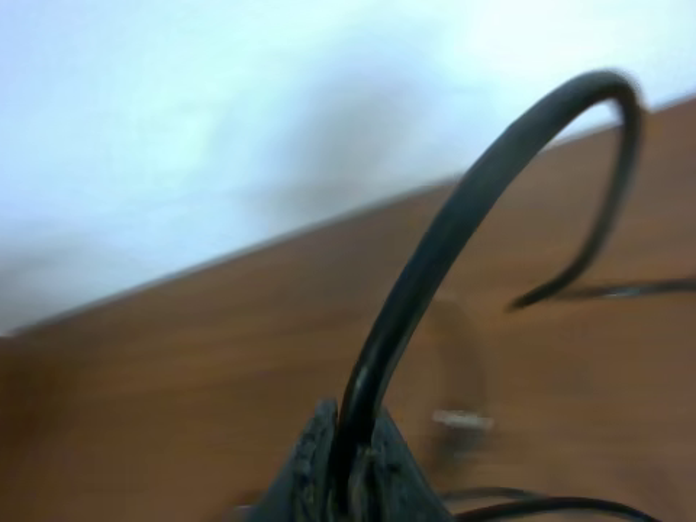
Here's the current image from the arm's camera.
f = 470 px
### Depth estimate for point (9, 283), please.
Roughly 71.1 cm.

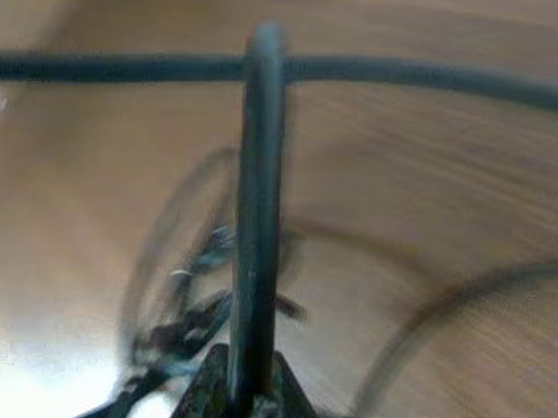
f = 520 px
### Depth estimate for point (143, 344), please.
Roughly 40.2 cm.

